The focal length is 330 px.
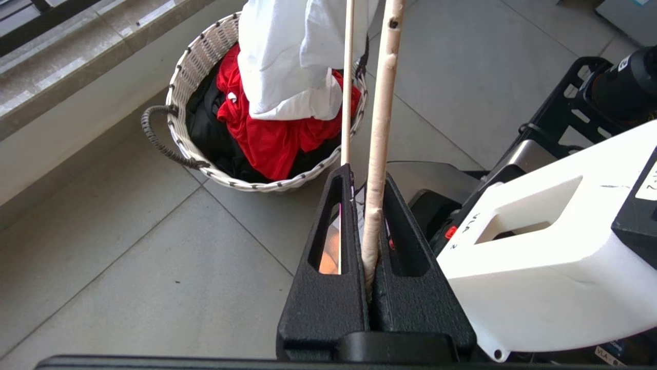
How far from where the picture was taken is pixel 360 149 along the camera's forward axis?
966 millimetres

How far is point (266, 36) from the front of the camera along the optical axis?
18.41 inches

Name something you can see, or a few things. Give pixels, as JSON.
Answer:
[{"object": "black cloth", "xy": [205, 129]}, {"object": "red cloth", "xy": [267, 139]}]
